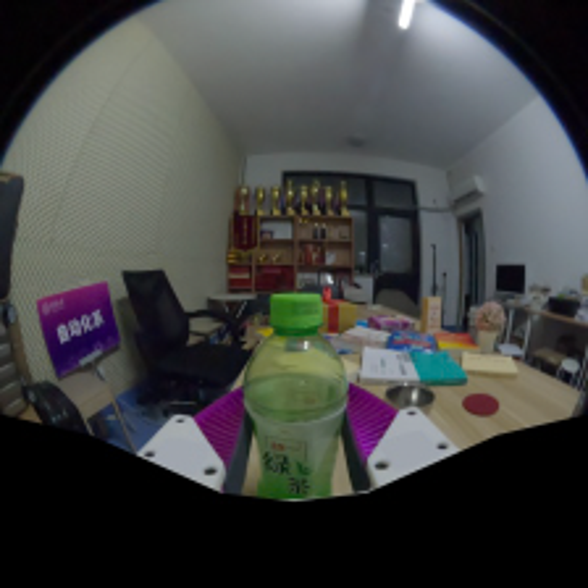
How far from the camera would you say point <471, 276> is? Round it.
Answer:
Point <471, 276> sits about 3.1 meters away.
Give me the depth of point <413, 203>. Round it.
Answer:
The depth is 3.3 meters.
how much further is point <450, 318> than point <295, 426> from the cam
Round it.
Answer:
3.3 meters farther.
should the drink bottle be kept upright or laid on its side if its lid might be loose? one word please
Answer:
upright
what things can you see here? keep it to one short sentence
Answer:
there's a bottle in the gripper, a table with papers and a metal bowl, office chairs, a purple sign, a monitor and a shelf with trophies on top.
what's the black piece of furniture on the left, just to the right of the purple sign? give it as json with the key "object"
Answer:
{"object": "office chair"}
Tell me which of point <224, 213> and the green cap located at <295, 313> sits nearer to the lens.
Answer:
That's the green cap located at <295, 313>.
